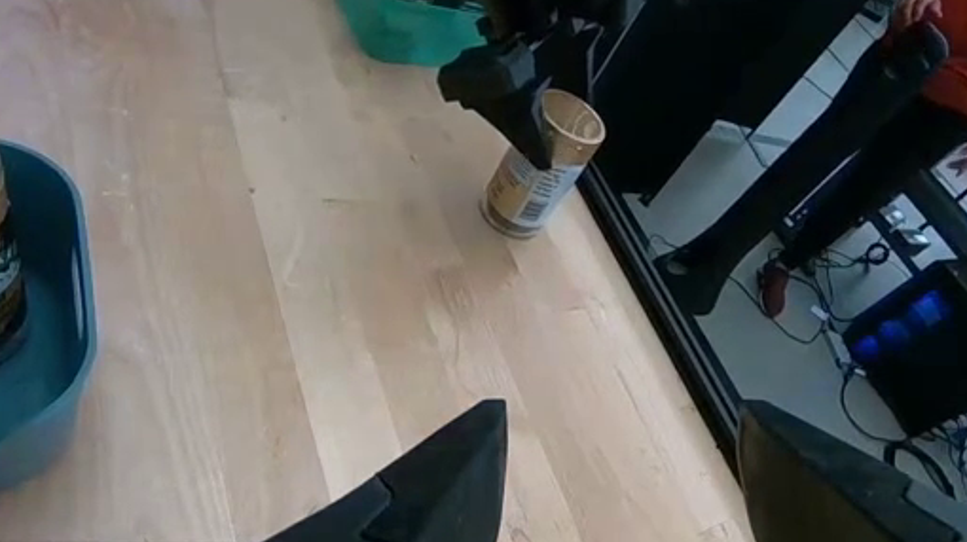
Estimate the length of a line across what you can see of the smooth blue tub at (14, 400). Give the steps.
True size ~ 13.8 cm
Edges: (2, 487), (60, 170)
Size in pixels = sqrt((60 - 2)**2 + (487 - 170)**2) = 322 px
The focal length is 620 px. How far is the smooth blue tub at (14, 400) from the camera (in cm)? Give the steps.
Depth = focal length * true size / size in pixels = 620 * 13.8 / 322 = 26.6 cm
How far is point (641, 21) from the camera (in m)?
1.524
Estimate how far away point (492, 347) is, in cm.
44.2
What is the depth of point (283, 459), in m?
0.329
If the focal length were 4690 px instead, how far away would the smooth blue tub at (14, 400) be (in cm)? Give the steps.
Depth = focal length * true size / size in pixels = 4690 * 13.8 / 322 = 201.0 cm
